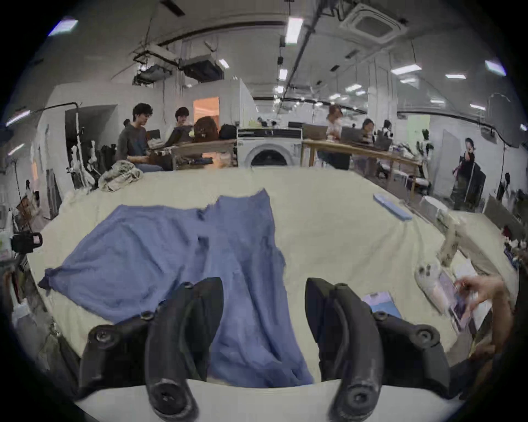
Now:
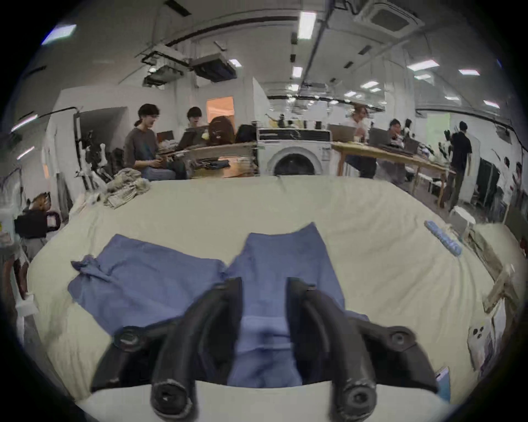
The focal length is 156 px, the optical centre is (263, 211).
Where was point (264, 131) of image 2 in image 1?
[243, 130]
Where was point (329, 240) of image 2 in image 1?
[276, 202]
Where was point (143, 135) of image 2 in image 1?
[137, 132]
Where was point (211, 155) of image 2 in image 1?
[195, 151]
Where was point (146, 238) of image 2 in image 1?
[144, 205]
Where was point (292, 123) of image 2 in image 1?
[275, 124]
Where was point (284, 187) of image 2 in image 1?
[253, 173]
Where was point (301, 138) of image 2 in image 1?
[275, 135]
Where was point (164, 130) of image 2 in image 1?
[151, 128]
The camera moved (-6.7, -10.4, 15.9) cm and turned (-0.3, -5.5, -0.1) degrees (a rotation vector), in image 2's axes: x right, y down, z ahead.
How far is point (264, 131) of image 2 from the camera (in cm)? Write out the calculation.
Same point in image 1: (243, 130)
Lens distortion: too large to triangulate
Estimated depth ≈ 111.8 cm
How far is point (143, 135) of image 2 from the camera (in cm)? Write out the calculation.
Same point in image 1: (137, 132)
Lens distortion: too large to triangulate
Estimated depth ≈ 119.9 cm
